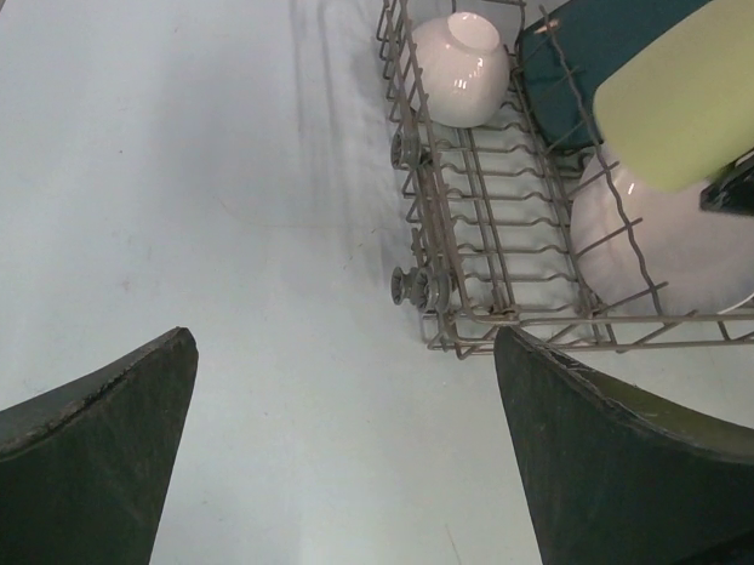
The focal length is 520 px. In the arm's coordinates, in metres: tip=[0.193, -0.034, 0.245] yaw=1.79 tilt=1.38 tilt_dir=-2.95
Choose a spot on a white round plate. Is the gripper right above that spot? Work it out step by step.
White round plate: at (718, 255)
Going straight down, the gripper lands at: (288, 464)
Gap right in the image: about 0.298 m
Gap up in the image: about 0.134 m
Image right, in the arm's axes = (cos(yaw), sin(yaw)) = (cos(1.79), sin(1.79)) = (-0.217, 0.976)
Image up, in the arm's axes = (-sin(yaw), cos(yaw)) = (-0.976, -0.217)
Move = gap right * image right + gap up * image up = 0.298 * (-0.217, 0.976) + 0.134 * (-0.976, -0.217) = (-0.195, 0.262) m
Goal = tip + move = (0.193, -0.034) + (-0.195, 0.262) = (-0.002, 0.228) m
Distance to move = sqrt((-0.195)^2 + 0.262^2) = 0.327 m
Lined up (within 0.02 m)? 0.327 >= 0.02, so no
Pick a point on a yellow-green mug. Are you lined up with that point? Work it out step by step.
Yellow-green mug: at (743, 67)
Going straight down, the gripper lands at: (288, 464)
Gap right in the image: about 0.191 m
Gap up in the image: about 0.145 m
Image right, in the arm's axes = (cos(yaw), sin(yaw)) = (cos(1.79), sin(1.79)) = (-0.217, 0.976)
Image up, in the arm's axes = (-sin(yaw), cos(yaw)) = (-0.976, -0.217)
Move = gap right * image right + gap up * image up = 0.191 * (-0.217, 0.976) + 0.145 * (-0.976, -0.217) = (-0.183, 0.155) m
Goal = tip + move = (0.193, -0.034) + (-0.183, 0.155) = (0.010, 0.121) m
Distance to move = sqrt((-0.183)^2 + 0.155^2) = 0.240 m
Lined up (within 0.02 m)? 0.240 >= 0.02, so no
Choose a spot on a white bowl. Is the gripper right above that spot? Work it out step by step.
White bowl: at (461, 52)
Going straight down, the gripper lands at: (288, 464)
Gap right in the image: about 0.135 m
Gap up in the image: about 0.348 m
Image right, in the arm's axes = (cos(yaw), sin(yaw)) = (cos(1.79), sin(1.79)) = (-0.217, 0.976)
Image up, in the arm's axes = (-sin(yaw), cos(yaw)) = (-0.976, -0.217)
Move = gap right * image right + gap up * image up = 0.135 * (-0.217, 0.976) + 0.348 * (-0.976, -0.217) = (-0.369, 0.056) m
Goal = tip + move = (0.193, -0.034) + (-0.369, 0.056) = (-0.176, 0.022) m
Distance to move = sqrt((-0.369)^2 + 0.056^2) = 0.373 m
Lined up (within 0.02 m)? 0.373 >= 0.02, so no
